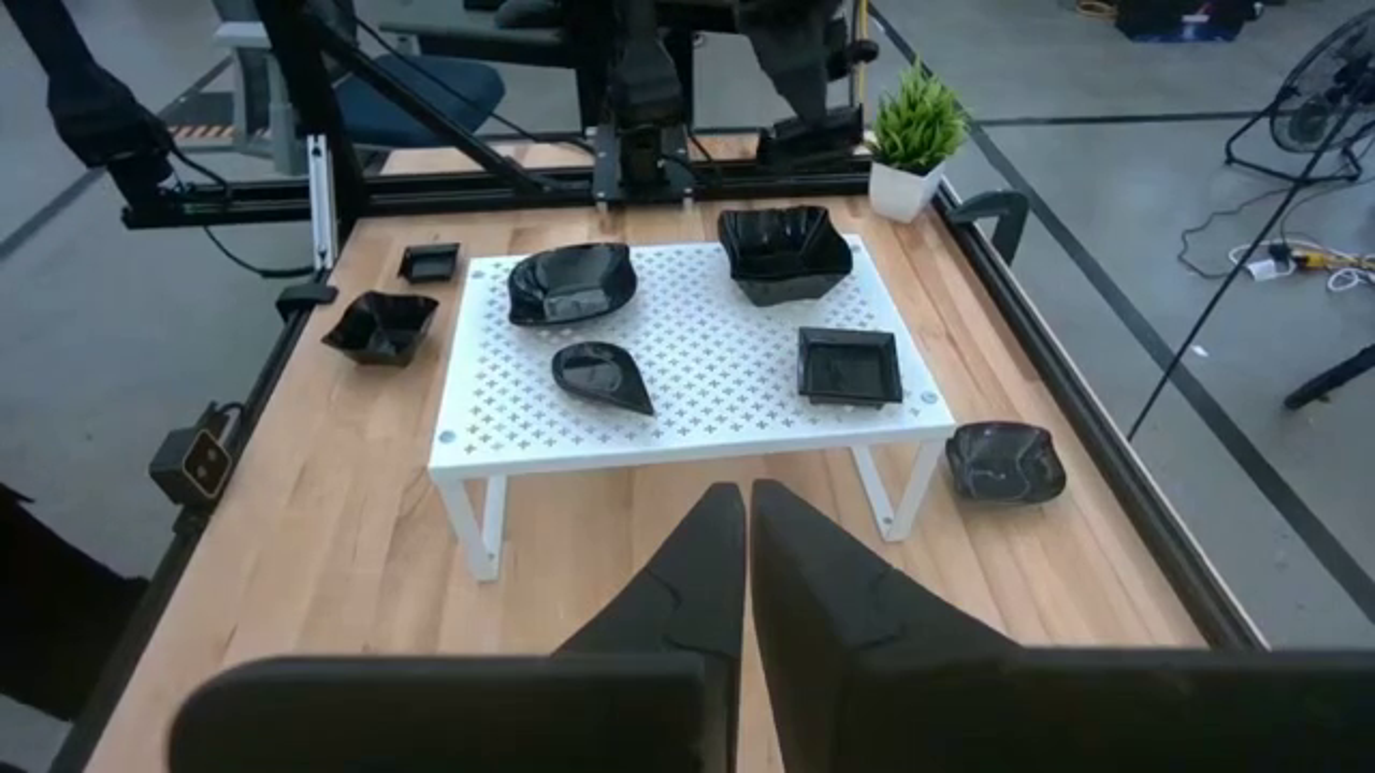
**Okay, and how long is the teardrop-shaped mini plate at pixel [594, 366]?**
I'd say 60 millimetres.

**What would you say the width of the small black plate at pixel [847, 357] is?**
Maybe 61 millimetres.

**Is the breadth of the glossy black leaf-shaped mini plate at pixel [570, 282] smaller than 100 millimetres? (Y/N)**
Y

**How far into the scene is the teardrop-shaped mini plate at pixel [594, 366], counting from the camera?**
Roughly 432 millimetres from the viewpoint.

